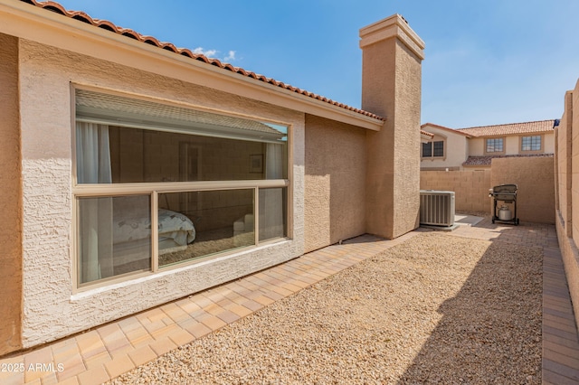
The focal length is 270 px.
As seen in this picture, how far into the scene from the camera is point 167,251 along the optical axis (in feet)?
13.7

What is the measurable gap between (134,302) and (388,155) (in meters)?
7.24

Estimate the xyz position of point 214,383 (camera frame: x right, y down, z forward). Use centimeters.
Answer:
(-69, 177, 246)

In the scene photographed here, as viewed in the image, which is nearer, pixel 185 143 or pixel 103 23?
pixel 103 23

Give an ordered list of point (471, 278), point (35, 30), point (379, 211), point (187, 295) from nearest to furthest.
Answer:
point (35, 30) → point (187, 295) → point (471, 278) → point (379, 211)

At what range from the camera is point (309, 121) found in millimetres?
6402

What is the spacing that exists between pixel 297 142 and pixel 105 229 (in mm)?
3936

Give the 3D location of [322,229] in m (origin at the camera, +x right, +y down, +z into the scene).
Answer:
(0.86, 0.95, 6.94)

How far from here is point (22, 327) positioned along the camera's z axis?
112 inches

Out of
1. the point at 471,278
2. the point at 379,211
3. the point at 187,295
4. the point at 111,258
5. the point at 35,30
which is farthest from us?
the point at 379,211

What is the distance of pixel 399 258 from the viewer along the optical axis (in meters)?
6.27

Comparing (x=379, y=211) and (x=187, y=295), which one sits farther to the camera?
(x=379, y=211)

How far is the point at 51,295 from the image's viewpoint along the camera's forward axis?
2990 millimetres

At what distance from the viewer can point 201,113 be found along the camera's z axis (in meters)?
4.43

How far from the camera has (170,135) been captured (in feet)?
14.7

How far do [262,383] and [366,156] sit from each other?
711 cm

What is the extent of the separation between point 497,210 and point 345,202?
30.8 feet

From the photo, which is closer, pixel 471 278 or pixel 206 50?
pixel 206 50

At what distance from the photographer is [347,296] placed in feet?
14.2

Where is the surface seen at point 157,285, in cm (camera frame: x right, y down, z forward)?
(-192, 135, 389)

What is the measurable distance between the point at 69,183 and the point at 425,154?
32074mm

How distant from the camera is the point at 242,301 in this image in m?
4.15

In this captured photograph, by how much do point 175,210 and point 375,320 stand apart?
3459 mm
